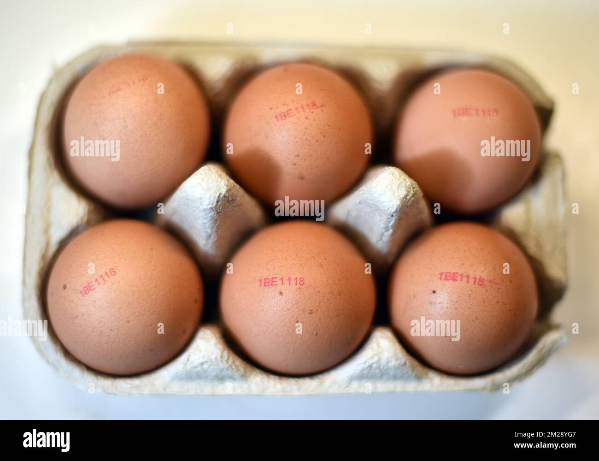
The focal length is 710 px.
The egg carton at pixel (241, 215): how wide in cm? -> approximately 10.1 centimeters
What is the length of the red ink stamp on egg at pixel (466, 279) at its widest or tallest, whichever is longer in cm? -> approximately 1.6 centimeters
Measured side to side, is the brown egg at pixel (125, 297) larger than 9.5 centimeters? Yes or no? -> no
